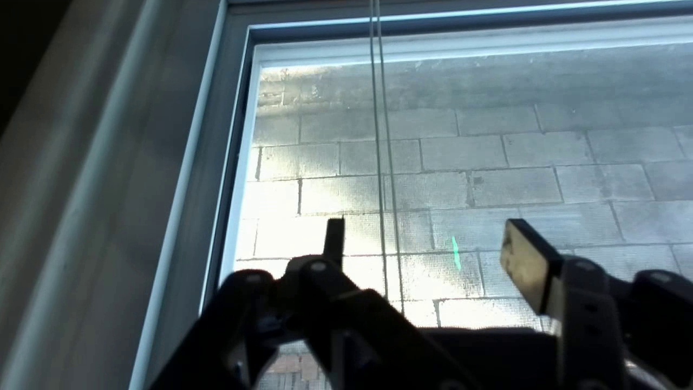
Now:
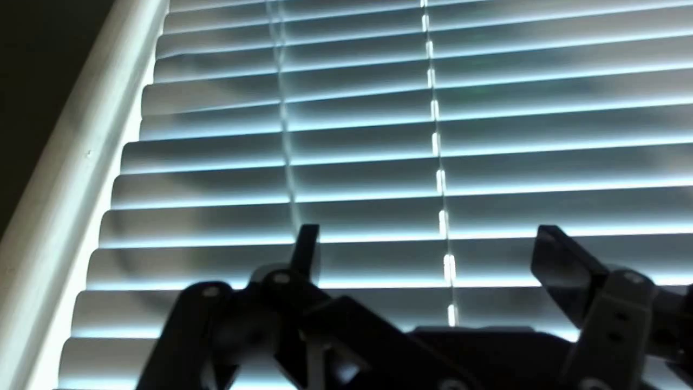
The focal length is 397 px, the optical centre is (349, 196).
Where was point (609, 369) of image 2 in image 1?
on the gripper
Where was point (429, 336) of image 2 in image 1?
on the gripper
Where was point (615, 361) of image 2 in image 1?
on the gripper
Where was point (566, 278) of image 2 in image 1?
on the gripper
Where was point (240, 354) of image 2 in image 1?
on the gripper
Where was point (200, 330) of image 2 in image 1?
on the gripper
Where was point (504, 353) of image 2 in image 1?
on the gripper
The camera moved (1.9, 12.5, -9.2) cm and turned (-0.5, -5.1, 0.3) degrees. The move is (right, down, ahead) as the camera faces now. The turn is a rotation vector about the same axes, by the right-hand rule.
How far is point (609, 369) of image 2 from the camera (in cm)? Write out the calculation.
Same point in image 1: it moves with the camera, so can't triangulate
Depth ≈ 7.2 cm
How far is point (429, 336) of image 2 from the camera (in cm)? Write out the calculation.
Same point in image 1: it moves with the camera, so can't triangulate
Depth ≈ 9.3 cm
